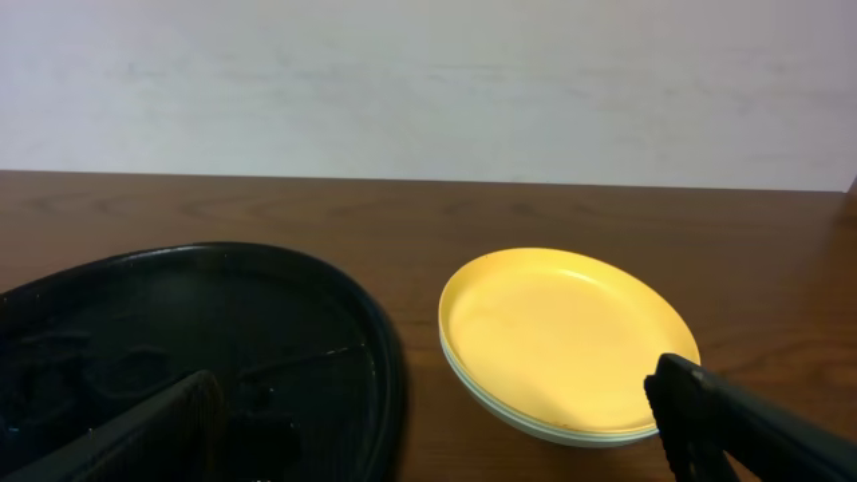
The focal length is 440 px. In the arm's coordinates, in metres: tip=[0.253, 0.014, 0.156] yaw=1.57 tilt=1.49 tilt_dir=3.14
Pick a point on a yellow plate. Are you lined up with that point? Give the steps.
Yellow plate: pixel (557, 327)
Going straight down, the gripper lands: below the picture
Offset right in the picture ~ 0.106 m
Offset up in the picture ~ 0.204 m
Picture right, in the arm's axes = (cos(yaw), sin(yaw)) = (cos(1.57), sin(1.57)) = (0.001, 1.000)
Picture up, in the arm's axes = (-sin(yaw), cos(yaw)) = (-1.000, 0.001)
Move = offset right * picture right + offset up * picture up = 0.106 * (0.001, 1.000) + 0.204 * (-1.000, 0.001) = (-0.204, 0.106) m
New position = tip + move = (0.253, 0.014) + (-0.204, 0.106) = (0.049, 0.120) m
Distance to move = sqrt((-0.204)**2 + 0.106**2) = 0.230 m
Lined up (within 0.02 m)? 0.230 >= 0.02, so no
